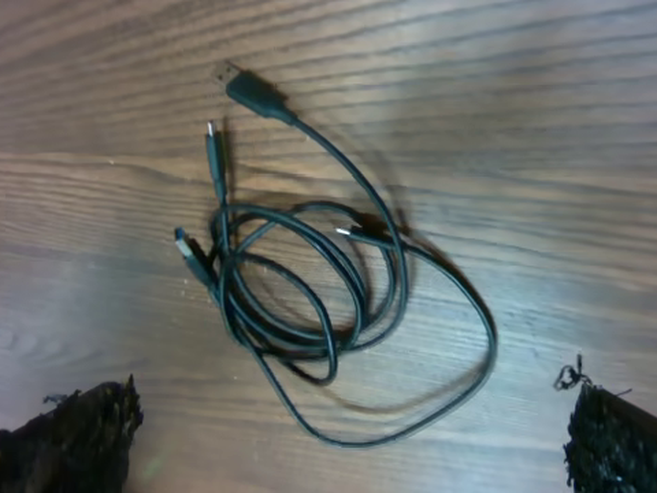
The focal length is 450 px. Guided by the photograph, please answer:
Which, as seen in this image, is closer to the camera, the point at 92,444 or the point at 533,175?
the point at 92,444

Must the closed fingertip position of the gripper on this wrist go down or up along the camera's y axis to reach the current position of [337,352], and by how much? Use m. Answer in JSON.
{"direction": "down", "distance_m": 0.029}

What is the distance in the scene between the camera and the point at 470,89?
0.621 ft

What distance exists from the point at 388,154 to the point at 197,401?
0.258 m

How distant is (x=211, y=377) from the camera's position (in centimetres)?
34.0

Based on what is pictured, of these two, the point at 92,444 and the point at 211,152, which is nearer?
the point at 92,444

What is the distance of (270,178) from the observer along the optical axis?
246 mm

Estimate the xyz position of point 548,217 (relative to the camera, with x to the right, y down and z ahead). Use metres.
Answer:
(0.102, -0.014, 0.199)

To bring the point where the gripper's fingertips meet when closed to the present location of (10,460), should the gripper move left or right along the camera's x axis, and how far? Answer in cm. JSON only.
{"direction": "left", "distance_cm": 5.0}

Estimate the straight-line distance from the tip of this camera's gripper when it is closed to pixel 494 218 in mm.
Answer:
144

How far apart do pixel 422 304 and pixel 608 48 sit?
0.147 m

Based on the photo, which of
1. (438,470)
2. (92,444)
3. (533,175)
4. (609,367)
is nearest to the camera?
(92,444)

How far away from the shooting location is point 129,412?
9.5 cm

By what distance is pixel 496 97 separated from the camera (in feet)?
0.613

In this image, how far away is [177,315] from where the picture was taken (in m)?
0.324

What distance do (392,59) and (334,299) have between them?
137mm

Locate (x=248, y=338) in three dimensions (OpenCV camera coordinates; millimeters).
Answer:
(-51, 60, 293)

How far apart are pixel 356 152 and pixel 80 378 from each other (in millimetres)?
341

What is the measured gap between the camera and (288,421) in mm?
330

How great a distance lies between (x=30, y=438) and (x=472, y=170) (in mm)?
187

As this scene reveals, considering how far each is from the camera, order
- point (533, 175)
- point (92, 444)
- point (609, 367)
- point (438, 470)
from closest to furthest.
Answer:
point (92, 444)
point (533, 175)
point (609, 367)
point (438, 470)

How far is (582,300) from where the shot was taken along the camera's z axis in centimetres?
21.0

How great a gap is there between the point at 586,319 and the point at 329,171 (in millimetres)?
150

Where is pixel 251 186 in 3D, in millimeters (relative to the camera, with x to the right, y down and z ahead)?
(-43, -34, 253)

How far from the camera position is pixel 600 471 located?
0.082 metres

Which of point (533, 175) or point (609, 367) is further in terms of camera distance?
point (609, 367)

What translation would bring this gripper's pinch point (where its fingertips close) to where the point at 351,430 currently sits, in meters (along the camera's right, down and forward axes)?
(0.010, 0.094, 0.215)
